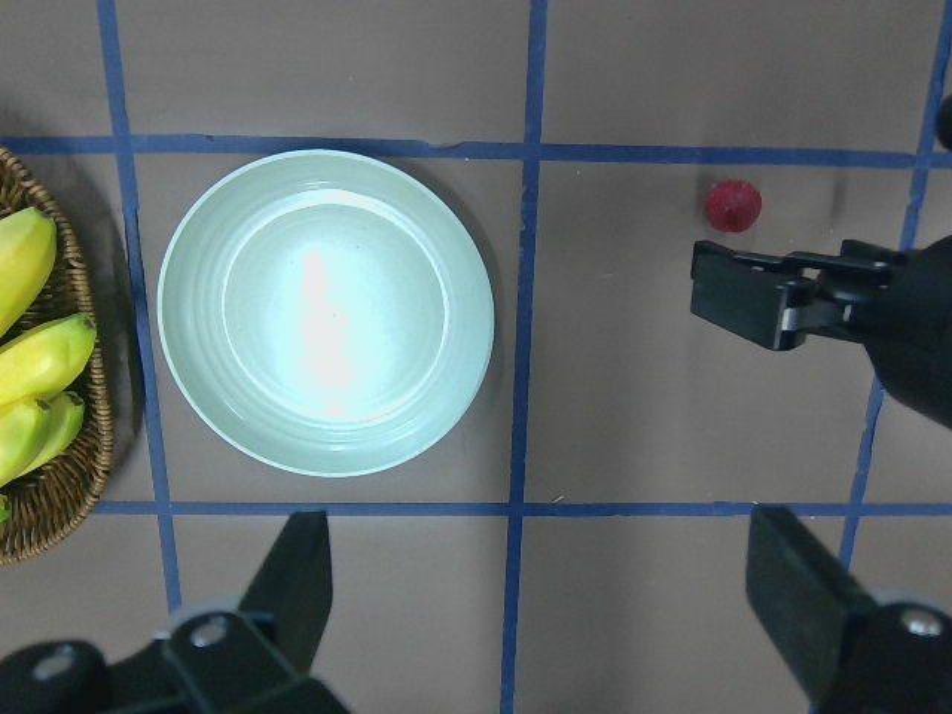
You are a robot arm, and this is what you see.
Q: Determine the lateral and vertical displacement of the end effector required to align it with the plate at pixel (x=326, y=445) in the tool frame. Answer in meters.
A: The gripper should go 0.120 meters left and 0.076 meters down.
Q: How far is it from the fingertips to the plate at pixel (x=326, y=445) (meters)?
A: Something like 0.305 meters.
